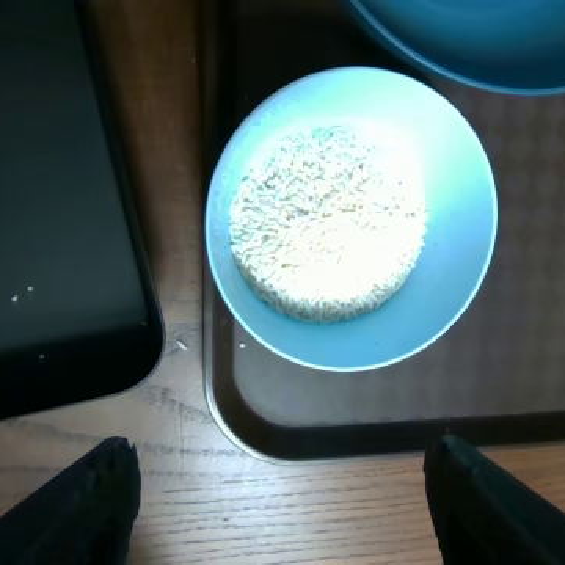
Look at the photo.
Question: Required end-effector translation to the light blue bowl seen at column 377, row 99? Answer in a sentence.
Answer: Your fingertips get to the light blue bowl seen at column 377, row 99 if you move the hand 4.2 cm to the right, 4.7 cm up and 15.4 cm forward.

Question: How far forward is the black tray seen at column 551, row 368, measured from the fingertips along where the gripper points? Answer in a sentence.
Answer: Along where the gripper points, the separation between its tips and the black tray seen at column 551, row 368 is 16.7 cm.

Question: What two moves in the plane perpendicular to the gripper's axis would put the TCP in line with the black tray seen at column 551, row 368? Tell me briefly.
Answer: Go 15.5 cm to the right and 9.8 cm down.

